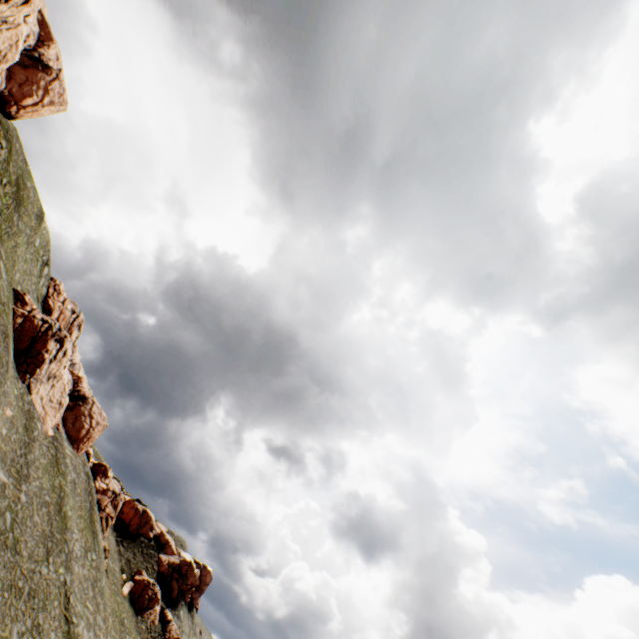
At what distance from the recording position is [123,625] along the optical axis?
4400 cm

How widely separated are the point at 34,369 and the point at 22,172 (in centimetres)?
2874

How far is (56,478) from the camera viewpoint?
1473 inches

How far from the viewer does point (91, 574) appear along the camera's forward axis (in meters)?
38.1

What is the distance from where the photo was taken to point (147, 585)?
175 feet

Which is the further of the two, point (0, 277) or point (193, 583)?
point (193, 583)

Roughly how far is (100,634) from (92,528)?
37.2 feet

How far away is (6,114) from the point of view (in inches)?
1668

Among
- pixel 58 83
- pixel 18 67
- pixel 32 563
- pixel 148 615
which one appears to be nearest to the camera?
pixel 32 563

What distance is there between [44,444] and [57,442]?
4235 mm

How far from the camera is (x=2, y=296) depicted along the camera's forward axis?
3534 cm

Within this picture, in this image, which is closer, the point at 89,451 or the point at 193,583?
the point at 89,451

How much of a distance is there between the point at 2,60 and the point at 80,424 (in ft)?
153

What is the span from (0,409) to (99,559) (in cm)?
2543

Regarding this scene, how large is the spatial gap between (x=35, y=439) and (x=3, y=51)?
44.2 m

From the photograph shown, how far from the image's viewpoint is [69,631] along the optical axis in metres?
29.0

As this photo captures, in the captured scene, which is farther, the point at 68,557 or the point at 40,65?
the point at 40,65

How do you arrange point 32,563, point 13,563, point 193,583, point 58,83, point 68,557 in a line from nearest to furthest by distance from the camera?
point 13,563
point 32,563
point 68,557
point 58,83
point 193,583

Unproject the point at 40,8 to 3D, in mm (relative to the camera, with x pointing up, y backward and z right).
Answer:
(35409, -36375, -31771)

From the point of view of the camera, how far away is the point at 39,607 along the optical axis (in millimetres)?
27031

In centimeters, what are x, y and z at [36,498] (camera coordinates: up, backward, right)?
(-1799, -3206, -2841)

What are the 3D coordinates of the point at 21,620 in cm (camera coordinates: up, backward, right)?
(-2335, -2478, -2312)

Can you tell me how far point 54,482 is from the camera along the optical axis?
36656mm
